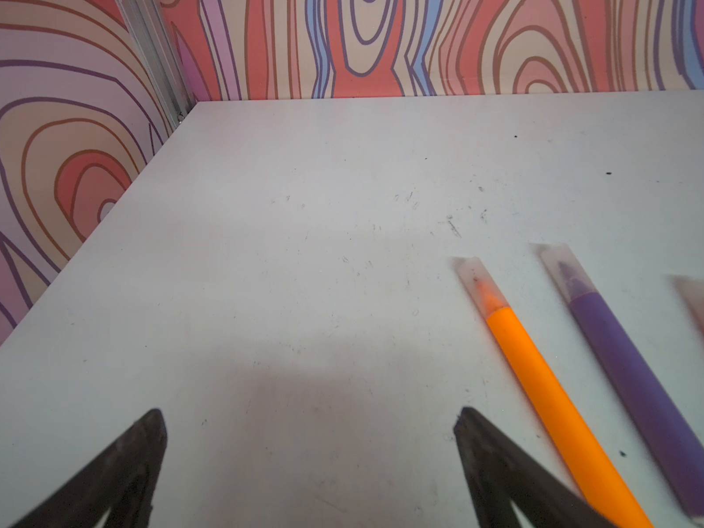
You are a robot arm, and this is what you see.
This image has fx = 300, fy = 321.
In which direction and by how much should the end effector translate sideways to align with the translucent pen cap @ <488, 298>? A rough figure will do. Best guess: 109 millimeters to the right.
In which direction and by how much should the end effector translate sideways to align with the orange pen @ <599, 481>? A rough figure will do. Best guess: 119 millimeters to the right.
Quick check: fingertips to the translucent pen cap @ <488, 298>, along the approach axis, how far? A rough figure will do. The translucent pen cap @ <488, 298> is 88 millimeters ahead.
wrist cam: the orange pen @ <599, 481> above or below the jaws' center line, how far
A rough figure will do. Just 42 millimeters down.
What's the approach-axis offset to the orange pen @ <599, 481> from the fingertips? A rough figure will do. Something like 7 millimeters.
